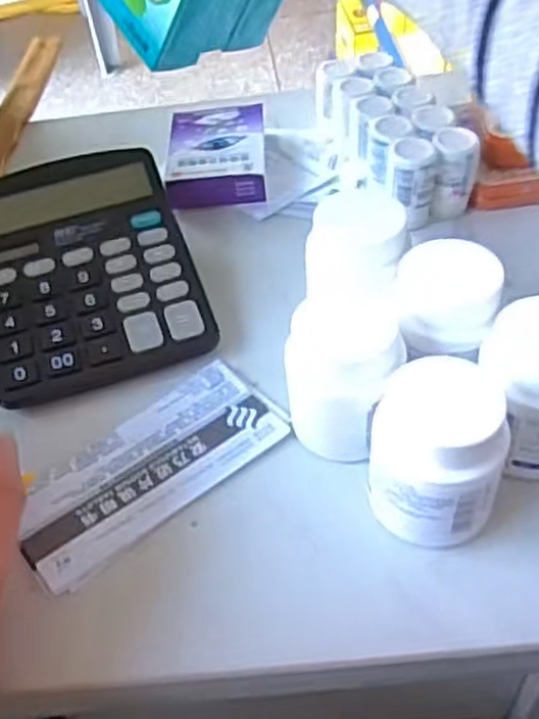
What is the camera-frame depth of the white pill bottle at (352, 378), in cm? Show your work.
Opposite edges: (344, 295), (344, 462)
Actual size parallel to the image plane ≈ 7.2 cm
Size in the image = 462 - 295 = 167 px
Focal length ≈ 780 px
Distance = focal length * actual size / size in the image = 780 * 7.2 / 167 = 33.6 cm
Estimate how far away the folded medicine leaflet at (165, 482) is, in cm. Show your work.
Opposite edges: (26, 562), (264, 394)
Actual size parallel to the image plane ≈ 13.2 cm
Size in the image = sqrt((264 - 26)^2 + (562 - 394)^2) = 291 px
Distance = focal length * actual size / size in the image = 780 * 13.2 / 291 = 35.4 cm
